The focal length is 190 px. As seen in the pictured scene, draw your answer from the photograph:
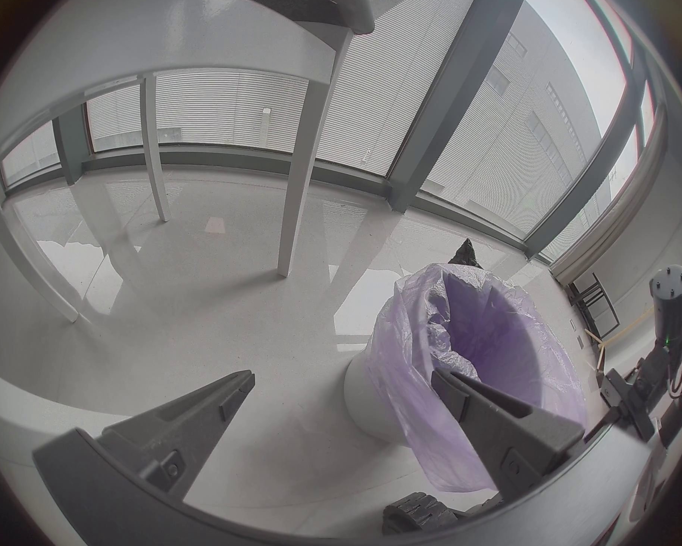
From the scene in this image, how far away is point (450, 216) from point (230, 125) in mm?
1106

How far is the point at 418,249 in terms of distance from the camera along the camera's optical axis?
2.171ft

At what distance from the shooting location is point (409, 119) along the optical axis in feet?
1.972

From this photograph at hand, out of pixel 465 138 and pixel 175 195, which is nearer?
pixel 175 195

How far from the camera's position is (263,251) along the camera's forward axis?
17.33 inches

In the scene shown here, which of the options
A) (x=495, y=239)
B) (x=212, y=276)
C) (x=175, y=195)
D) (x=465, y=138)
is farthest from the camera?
(x=495, y=239)

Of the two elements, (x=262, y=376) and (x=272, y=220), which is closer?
(x=262, y=376)

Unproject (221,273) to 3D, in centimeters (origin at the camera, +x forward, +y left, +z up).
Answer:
(37.1, 25.6, 0.1)

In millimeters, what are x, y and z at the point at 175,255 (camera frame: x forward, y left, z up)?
(352, 376, 42)

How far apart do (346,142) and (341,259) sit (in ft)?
1.674

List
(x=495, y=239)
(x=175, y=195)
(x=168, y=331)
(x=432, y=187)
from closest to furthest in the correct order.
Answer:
1. (x=168, y=331)
2. (x=175, y=195)
3. (x=432, y=187)
4. (x=495, y=239)

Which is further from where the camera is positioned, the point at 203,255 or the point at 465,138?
the point at 465,138

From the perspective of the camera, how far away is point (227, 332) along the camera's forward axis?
307 millimetres

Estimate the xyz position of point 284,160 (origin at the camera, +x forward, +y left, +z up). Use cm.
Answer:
(64.7, 21.1, 42.4)

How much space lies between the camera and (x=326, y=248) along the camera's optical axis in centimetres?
51.4

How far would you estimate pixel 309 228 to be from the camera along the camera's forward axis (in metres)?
0.544

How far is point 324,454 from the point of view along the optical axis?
230 mm

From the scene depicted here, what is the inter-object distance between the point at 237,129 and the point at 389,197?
66.7 cm

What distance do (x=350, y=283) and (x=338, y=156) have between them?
56.6cm

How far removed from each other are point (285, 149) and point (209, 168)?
0.304 m

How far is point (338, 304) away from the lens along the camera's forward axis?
42.0 cm

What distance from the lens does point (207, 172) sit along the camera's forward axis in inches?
22.03

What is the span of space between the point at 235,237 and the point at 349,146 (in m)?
0.569
